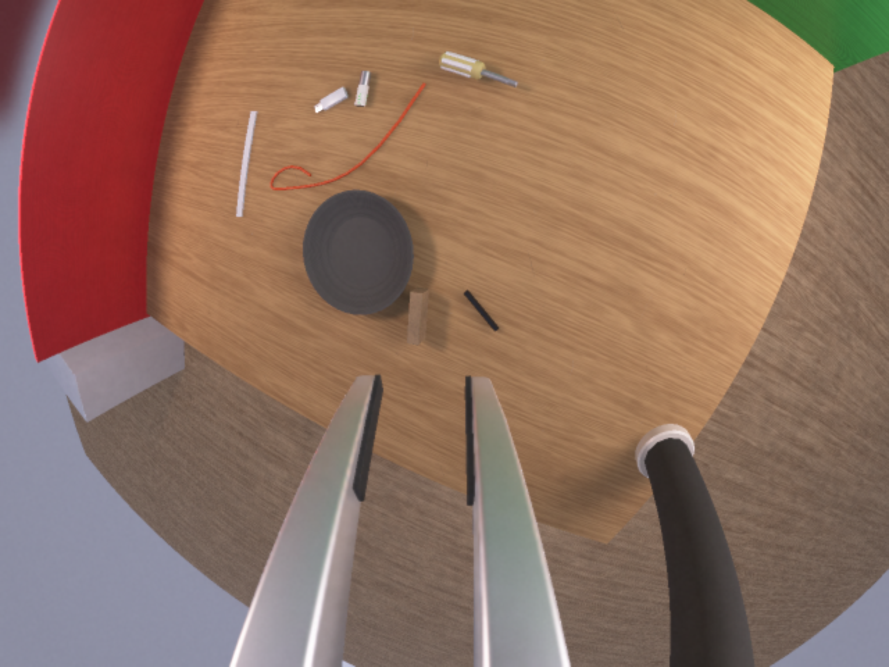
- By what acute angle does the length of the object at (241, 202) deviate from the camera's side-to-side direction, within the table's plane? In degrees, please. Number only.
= 78
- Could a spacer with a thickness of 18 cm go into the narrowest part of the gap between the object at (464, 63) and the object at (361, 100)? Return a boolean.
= false
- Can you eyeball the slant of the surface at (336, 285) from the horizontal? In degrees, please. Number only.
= 30
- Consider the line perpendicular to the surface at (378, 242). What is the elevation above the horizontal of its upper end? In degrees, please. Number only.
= 90
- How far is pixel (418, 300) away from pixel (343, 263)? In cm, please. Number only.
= 13
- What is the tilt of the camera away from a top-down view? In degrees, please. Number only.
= 24
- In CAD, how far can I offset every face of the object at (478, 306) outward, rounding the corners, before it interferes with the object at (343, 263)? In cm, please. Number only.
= 7
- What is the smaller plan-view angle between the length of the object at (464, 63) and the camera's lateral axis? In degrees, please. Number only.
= 25
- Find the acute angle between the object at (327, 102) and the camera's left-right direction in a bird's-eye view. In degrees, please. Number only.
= 20
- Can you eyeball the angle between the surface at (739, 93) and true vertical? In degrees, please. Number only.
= 90
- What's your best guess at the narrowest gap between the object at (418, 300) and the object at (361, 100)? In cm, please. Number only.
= 26
